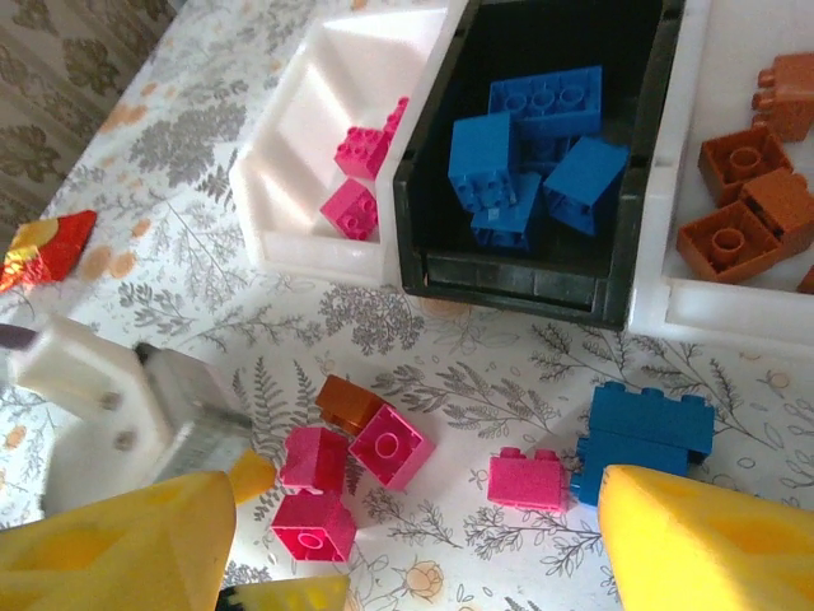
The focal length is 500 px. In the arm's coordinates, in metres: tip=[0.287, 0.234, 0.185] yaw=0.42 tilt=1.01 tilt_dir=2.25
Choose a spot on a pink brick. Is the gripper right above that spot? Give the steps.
Pink brick: pixel (529, 481)
Spot straight below the gripper: (551, 546)
Offset right in the image ~ -0.001 m
Offset up in the image ~ 0.025 m
Image right, in the arm's axes = (cos(yaw), sin(yaw)) = (cos(0.42), sin(0.42)) = (0.913, 0.408)
Image up, in the arm's axes = (-sin(yaw), cos(yaw)) = (-0.408, 0.913)
Move = offset right * image right + offset up * image up = -0.001 * (0.913, 0.408) + 0.025 * (-0.408, 0.913) = (-0.011, 0.022) m
New position = tip + move = (0.287, 0.234) + (-0.011, 0.022) = (0.276, 0.256) m
Length of the move = sqrt((-0.011)**2 + 0.022**2) = 0.025 m
Lined up (within 0.02 m)? 0.025 >= 0.02, so no
